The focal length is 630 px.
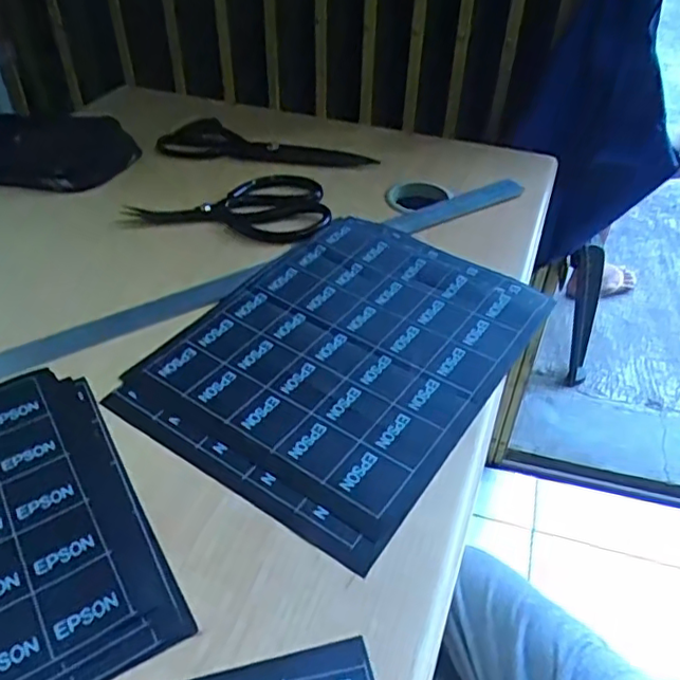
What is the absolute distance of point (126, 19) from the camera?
94.7 centimetres

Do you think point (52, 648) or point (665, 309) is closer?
point (52, 648)

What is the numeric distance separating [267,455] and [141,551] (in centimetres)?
9.1

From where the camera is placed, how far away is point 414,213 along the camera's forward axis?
610 millimetres

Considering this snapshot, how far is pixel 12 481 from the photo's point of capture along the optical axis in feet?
1.243

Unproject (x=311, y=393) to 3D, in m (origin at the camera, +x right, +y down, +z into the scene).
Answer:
(-0.020, 0.037, 0.433)

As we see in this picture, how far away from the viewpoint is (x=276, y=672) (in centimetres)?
30.2

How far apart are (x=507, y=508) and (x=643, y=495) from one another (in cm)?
27.7

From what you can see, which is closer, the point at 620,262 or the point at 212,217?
the point at 212,217

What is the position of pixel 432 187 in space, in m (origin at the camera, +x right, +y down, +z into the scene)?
(0.093, -0.154, 0.637)

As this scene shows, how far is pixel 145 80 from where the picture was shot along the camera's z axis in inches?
39.31

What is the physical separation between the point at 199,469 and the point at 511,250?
448 mm

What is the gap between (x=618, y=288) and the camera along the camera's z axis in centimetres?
178.7

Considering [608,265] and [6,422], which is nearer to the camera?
[6,422]

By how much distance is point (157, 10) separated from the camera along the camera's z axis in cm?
91.8

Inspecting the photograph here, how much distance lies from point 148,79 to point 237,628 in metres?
0.914

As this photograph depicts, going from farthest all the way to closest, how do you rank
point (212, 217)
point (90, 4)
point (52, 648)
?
point (90, 4) → point (212, 217) → point (52, 648)

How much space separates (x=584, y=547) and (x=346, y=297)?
903mm

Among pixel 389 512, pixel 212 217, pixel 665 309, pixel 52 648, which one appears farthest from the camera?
pixel 665 309

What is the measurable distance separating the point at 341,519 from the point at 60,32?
0.947 m

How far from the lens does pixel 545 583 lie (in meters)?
1.207

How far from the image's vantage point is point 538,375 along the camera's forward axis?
153.4 centimetres

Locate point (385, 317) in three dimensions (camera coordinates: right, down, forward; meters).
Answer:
(0.035, -0.017, 0.492)
